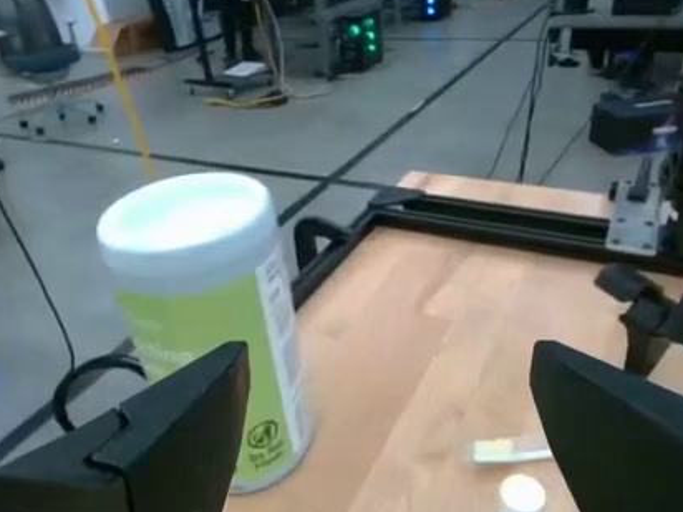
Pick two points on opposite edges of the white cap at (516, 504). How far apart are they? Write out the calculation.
Actual size ≈ 2.2 cm
Opposite edges: (501, 504), (544, 504)
Size in the image = 544 − 501 = 43 px
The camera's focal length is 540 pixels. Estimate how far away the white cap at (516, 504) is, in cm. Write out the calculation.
Depth = focal length × actual size / size in the image = 540 × 2.2 / 43 = 27.6 cm
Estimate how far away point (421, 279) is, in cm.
60.3
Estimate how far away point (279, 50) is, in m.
4.48
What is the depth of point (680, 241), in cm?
56.2
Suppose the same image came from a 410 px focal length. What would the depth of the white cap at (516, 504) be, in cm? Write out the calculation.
Depth = focal length × actual size / size in the image = 410 × 2.2 / 43 = 21.0 cm
